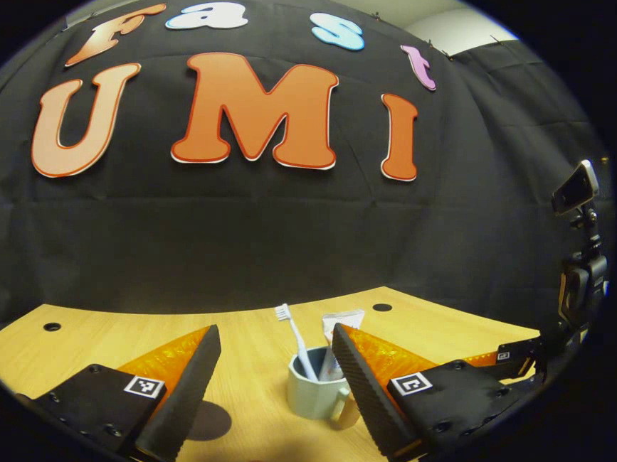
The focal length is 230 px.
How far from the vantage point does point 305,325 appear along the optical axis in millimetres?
502

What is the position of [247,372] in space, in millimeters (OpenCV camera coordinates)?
(-96, 285, 318)

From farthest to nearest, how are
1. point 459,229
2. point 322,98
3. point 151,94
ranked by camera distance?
point 459,229
point 322,98
point 151,94

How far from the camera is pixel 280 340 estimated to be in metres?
0.444

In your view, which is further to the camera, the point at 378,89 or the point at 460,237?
the point at 460,237

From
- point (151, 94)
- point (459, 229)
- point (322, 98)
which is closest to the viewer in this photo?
point (151, 94)

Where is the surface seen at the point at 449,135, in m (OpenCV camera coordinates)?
(0.613, -0.446, 0.747)

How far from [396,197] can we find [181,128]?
641 mm

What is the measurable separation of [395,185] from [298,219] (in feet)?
1.161

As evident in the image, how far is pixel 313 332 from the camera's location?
0.470 meters

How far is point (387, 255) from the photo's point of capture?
0.743m

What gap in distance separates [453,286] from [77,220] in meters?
1.280

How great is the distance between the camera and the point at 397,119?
2.036ft

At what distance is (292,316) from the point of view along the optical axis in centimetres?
54.7

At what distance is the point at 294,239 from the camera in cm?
56.8

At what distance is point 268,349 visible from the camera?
0.403 meters

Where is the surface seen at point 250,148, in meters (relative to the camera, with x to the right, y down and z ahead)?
(-0.121, -0.208, 0.457)

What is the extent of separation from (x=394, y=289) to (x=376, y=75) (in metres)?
0.861

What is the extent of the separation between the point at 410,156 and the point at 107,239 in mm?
905

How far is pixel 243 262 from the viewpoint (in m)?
0.524

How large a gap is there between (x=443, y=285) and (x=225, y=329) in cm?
83.5

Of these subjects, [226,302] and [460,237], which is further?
[460,237]

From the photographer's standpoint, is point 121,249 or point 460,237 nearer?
point 121,249
